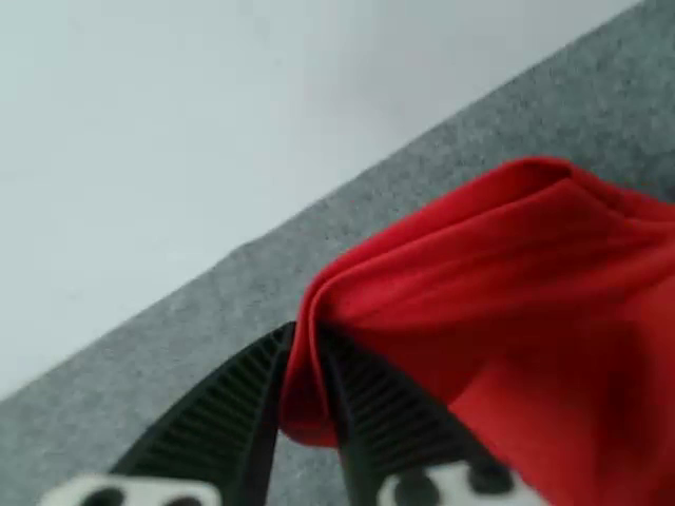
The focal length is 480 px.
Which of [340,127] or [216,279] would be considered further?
[216,279]

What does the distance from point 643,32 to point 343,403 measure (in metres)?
0.381

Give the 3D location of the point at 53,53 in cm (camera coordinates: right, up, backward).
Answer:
(-17.5, 12.5, -29.5)

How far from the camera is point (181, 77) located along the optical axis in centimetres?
31.6

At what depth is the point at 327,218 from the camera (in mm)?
400

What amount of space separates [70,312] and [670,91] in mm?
513

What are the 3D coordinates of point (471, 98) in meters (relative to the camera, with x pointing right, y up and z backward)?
(0.110, 0.125, -0.384)

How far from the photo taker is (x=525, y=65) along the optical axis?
37.6cm

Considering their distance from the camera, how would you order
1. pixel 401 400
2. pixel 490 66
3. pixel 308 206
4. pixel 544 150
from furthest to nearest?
pixel 308 206 > pixel 490 66 > pixel 544 150 > pixel 401 400

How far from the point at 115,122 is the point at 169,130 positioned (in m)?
0.035

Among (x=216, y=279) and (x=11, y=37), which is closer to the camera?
(x=11, y=37)

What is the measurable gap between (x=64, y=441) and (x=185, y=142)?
29.2 centimetres

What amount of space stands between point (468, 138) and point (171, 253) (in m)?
0.270

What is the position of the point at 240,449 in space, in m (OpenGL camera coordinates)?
(-0.017, -0.036, -0.087)

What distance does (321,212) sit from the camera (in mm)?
406

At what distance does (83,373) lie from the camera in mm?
450

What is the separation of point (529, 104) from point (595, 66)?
0.168 ft

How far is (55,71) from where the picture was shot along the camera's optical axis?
11.88 inches

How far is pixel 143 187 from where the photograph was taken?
1.210ft

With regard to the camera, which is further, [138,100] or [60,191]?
[60,191]

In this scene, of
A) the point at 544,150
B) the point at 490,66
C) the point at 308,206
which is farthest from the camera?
the point at 308,206

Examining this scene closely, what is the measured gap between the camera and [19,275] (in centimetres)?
40.2

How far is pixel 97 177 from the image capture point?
1.161 ft
